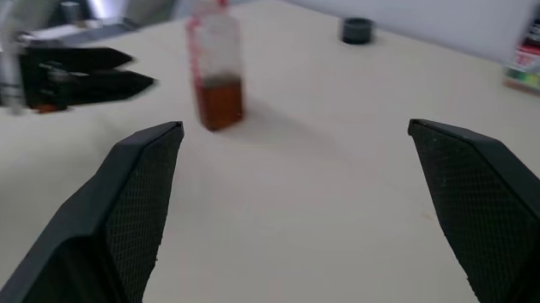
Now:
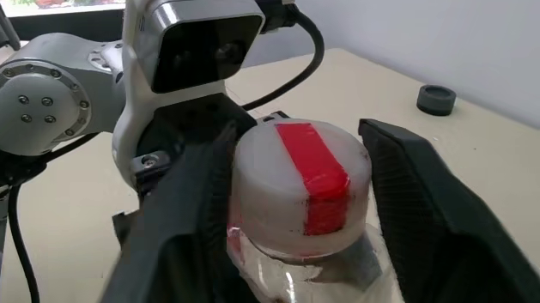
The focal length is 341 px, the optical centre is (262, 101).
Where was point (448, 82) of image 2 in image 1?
[369, 15]
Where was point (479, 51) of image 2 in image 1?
out of view
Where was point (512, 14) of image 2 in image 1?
out of view
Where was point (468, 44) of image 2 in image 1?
out of view
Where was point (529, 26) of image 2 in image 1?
out of view
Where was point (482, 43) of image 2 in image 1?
out of view
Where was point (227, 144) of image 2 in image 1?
on the gripper
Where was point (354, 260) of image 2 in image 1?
moved
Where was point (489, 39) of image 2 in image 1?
out of view
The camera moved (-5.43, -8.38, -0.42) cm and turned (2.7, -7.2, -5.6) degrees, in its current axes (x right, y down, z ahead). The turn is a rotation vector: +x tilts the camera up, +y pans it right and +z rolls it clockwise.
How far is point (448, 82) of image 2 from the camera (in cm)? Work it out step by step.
Same point in image 1: (369, 15)
Lens distortion: small
With the camera's turn undone = (369, 15) rotated by (-2.7, 7.2, 5.6) degrees = (424, 41)
Disparity in y = 41 - 82 = -41 px
Pixels from centre = 41 - 101 = -60 px
Depth = (focal length * move down - pixels from centre * move ahead) / disparity = (341 * (-8.38) - (-60) * (-0.42)) / (-41) = (-2857.58 - 25.2) / (-41) = -2882.78 / (-41) = 70.3 cm
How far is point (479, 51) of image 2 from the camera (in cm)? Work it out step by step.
Same point in image 1: out of view, so can't triangulate
Depth ~ 64.9 cm
